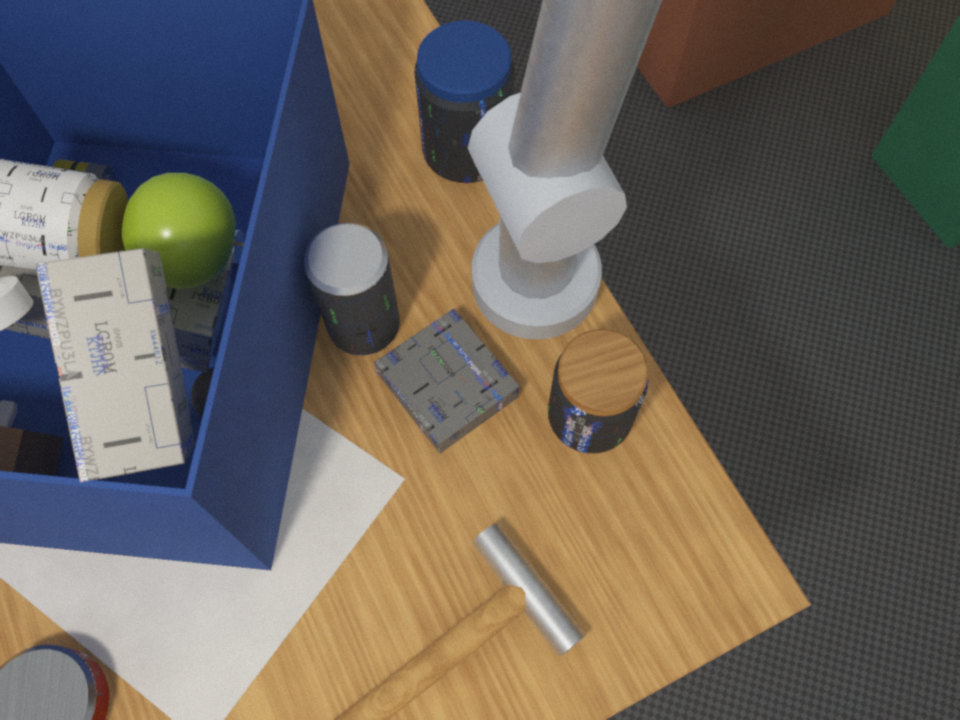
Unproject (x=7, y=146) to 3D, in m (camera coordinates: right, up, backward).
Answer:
(-0.429, 0.194, -0.827)

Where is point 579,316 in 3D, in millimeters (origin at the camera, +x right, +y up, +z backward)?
(88, 38, -804)

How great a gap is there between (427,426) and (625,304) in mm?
870

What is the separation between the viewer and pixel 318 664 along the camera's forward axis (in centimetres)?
70.7

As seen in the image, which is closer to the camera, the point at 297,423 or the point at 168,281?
the point at 168,281

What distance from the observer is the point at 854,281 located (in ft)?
5.179

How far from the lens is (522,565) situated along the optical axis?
712mm

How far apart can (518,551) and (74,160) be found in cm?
58.1

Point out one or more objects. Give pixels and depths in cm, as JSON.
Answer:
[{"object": "jar", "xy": [459, 92], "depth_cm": 77.0}, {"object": "box", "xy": [447, 380], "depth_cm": 77.5}]

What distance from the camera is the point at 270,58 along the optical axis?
76.5cm

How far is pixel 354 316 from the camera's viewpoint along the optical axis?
0.739 meters

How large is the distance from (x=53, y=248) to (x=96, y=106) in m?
0.283

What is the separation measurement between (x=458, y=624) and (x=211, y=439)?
0.254m

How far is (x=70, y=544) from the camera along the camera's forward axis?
719mm

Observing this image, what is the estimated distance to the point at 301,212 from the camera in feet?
2.393

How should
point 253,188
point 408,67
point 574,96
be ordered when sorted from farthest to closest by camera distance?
point 408,67 → point 253,188 → point 574,96

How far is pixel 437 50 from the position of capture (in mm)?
787

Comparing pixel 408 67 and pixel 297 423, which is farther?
pixel 408 67
